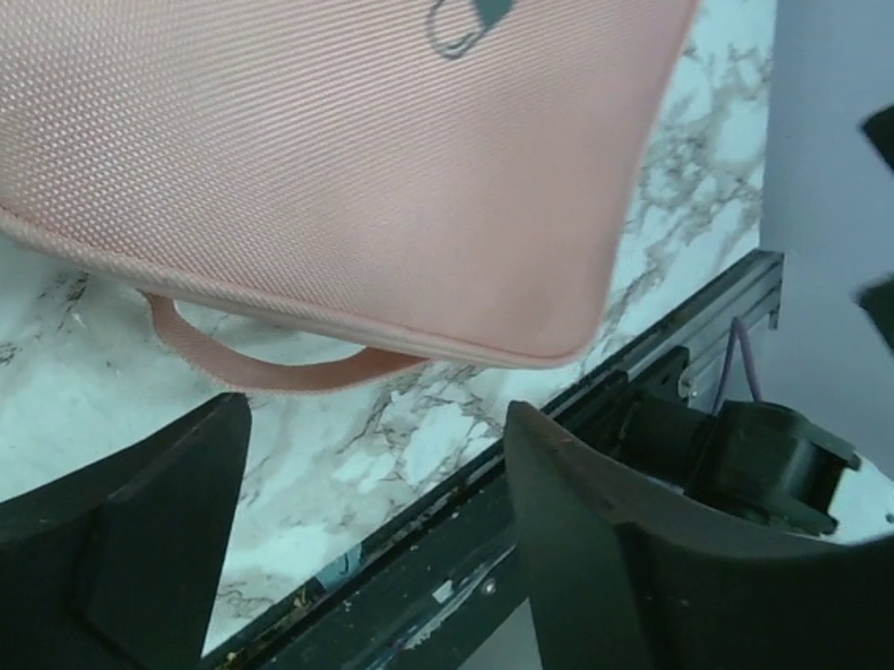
> Does the TCP fall short of the pink case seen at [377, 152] after 40 mm along its heading? Return a boolean.
True
> How far left or right of the fingertips is the pink case? Reply in plain English.
1 mm right.
